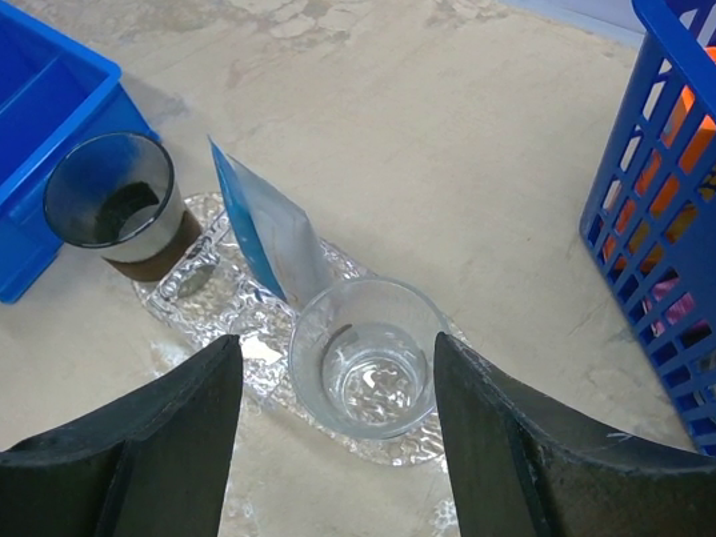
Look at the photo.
Given the point at (131,55) and the point at (474,524), return the one farther from the camera.
The point at (131,55).
Given the point at (280,112) and the point at (624,169), return the one farther from the camera.
The point at (280,112).
Given the point at (491,83) and the point at (692,432), return the one farther from the camera.
The point at (491,83).
Report the depth value at the point at (258,289). (Unit: cm)
39.7cm.
Distance between the point at (131,55) and the point at (280,112) please
(Unit: cm)
17.6cm.
